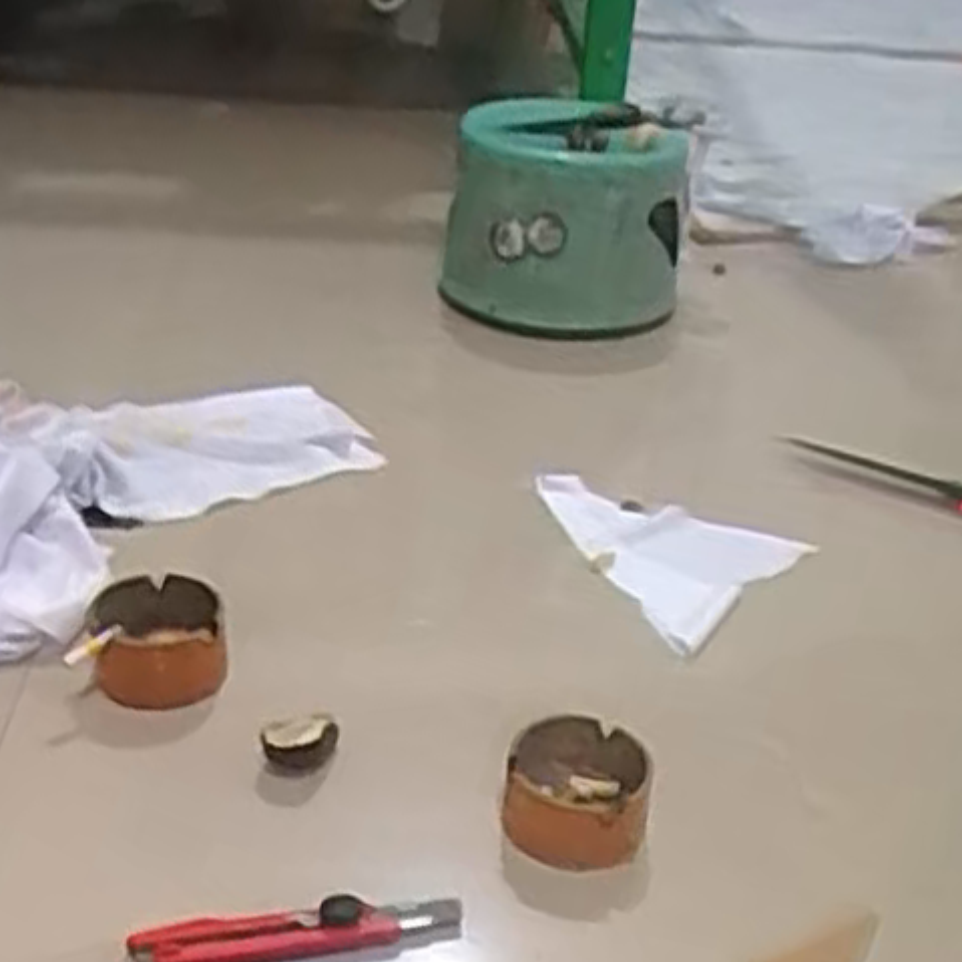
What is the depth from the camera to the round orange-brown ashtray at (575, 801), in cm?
79.3
